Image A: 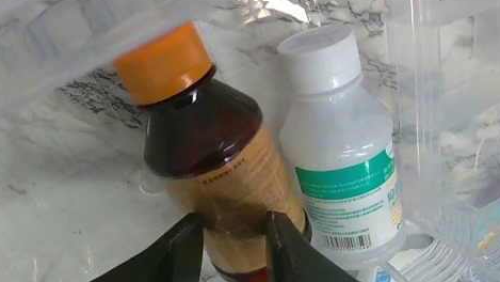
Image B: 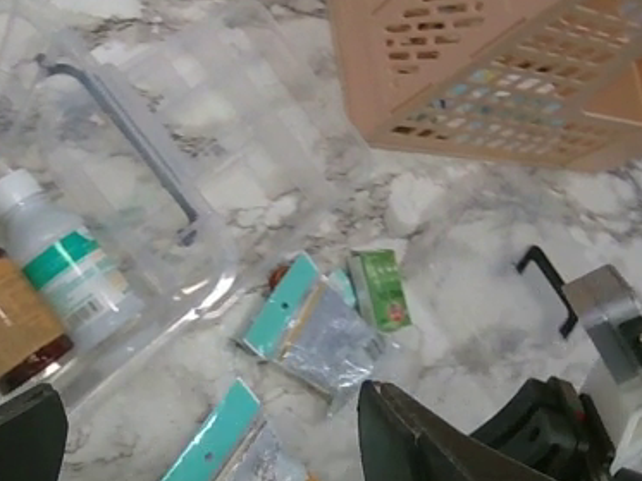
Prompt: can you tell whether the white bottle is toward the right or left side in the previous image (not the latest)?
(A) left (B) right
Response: (B)

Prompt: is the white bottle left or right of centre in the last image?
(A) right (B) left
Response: (B)

